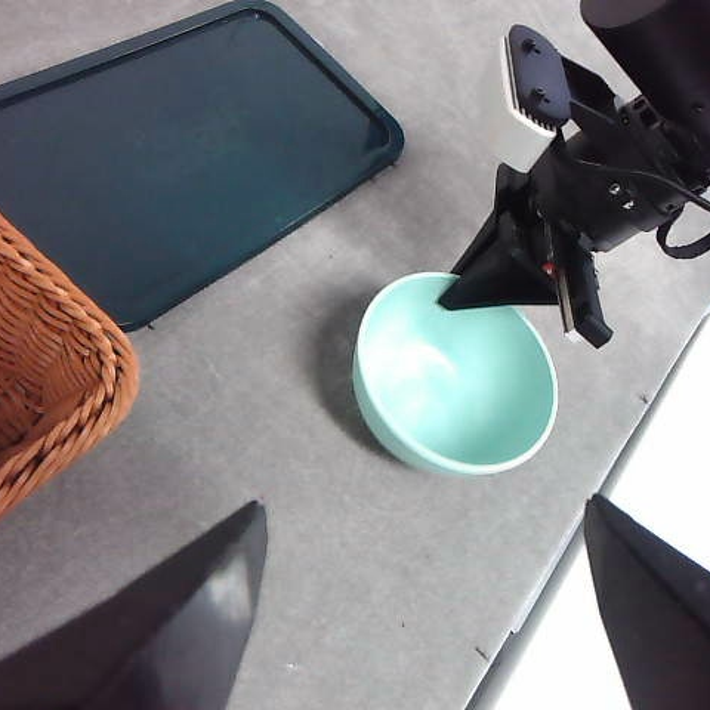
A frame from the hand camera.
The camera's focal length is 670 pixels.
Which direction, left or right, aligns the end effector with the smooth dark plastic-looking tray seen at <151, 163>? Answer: left
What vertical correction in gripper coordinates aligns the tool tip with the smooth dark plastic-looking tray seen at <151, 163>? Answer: 38 mm up
